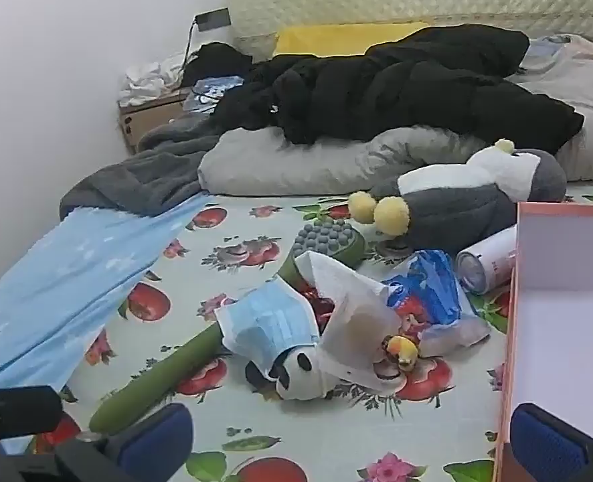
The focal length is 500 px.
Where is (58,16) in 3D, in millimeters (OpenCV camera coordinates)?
(-937, -884, 1637)

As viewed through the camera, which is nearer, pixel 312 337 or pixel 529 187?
pixel 312 337

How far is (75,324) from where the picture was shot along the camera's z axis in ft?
2.259

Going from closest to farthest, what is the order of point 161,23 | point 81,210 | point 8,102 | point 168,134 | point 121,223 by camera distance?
point 121,223 → point 81,210 → point 168,134 → point 8,102 → point 161,23

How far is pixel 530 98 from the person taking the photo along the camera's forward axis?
0.741 metres

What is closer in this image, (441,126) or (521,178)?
(521,178)

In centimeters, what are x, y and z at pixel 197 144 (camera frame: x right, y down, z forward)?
(-24.9, -24.1, 121.4)

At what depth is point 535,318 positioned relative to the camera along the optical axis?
0.515 meters

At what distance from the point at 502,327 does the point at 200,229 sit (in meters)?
0.544

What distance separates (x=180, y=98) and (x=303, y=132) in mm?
1182

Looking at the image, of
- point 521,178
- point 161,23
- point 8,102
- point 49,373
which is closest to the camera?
point 49,373

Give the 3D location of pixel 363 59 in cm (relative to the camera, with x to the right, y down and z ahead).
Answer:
(13.5, -39.0, 100.6)

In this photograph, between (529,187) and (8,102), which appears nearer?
(529,187)

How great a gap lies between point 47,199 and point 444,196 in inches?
62.03

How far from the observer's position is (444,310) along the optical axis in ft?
1.646

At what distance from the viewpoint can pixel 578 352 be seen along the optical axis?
0.452 m

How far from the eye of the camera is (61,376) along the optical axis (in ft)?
1.919

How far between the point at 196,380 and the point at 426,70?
66.1 cm

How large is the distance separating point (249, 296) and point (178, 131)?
830 mm

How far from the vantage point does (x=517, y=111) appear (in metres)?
0.737

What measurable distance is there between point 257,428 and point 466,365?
22.6 centimetres

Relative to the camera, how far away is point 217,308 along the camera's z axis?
2.047 ft

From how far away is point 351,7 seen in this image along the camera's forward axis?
6.422 ft
